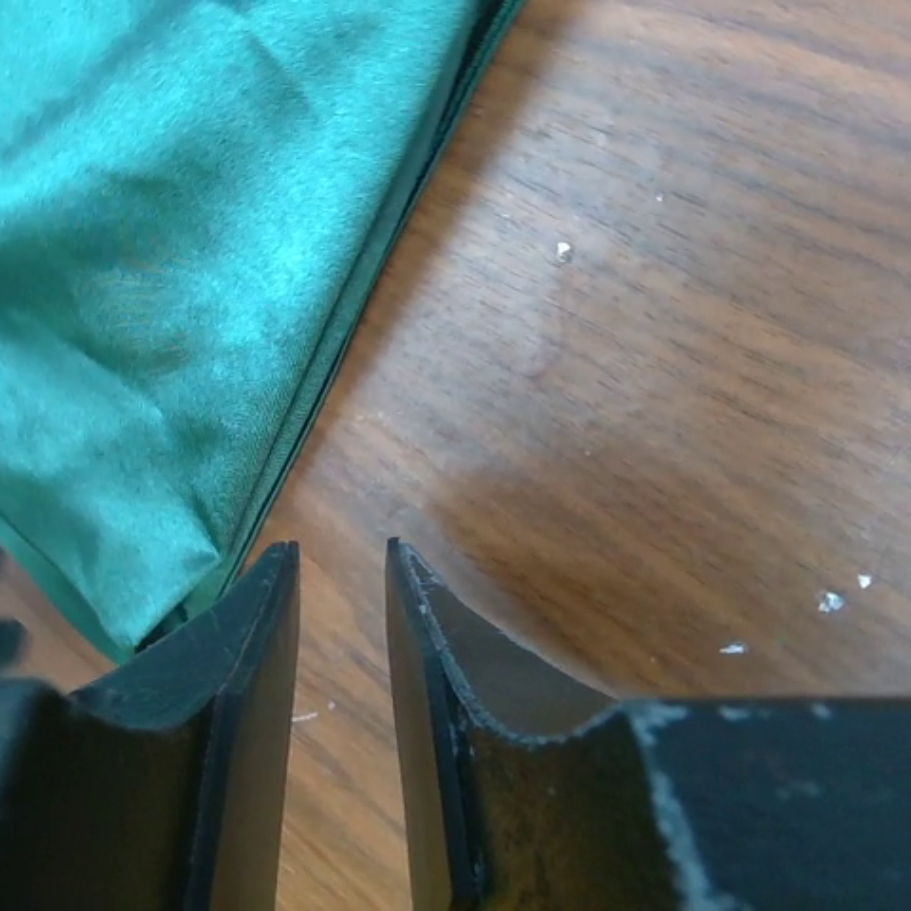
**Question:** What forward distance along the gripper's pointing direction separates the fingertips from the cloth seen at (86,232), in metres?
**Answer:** Still 0.091 metres.

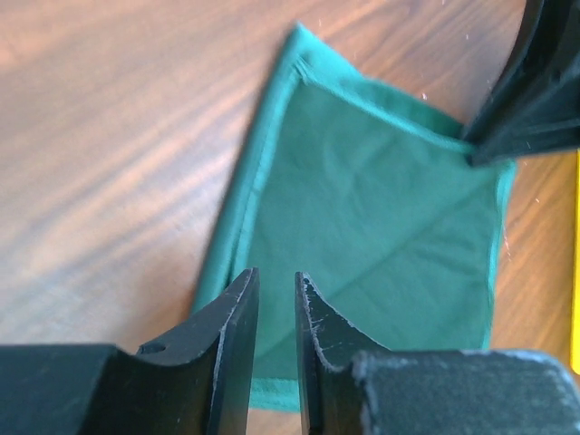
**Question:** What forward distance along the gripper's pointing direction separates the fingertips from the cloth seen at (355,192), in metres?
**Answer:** Still 0.109 metres.

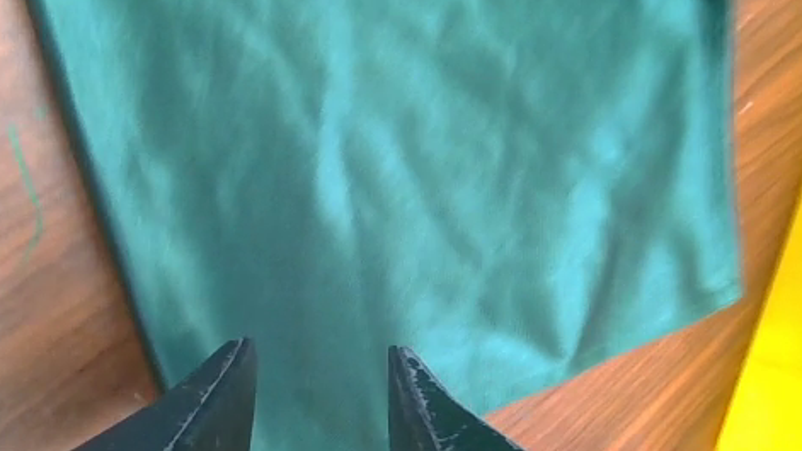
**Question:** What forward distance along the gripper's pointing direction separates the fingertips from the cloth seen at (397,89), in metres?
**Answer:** Still 0.100 metres.

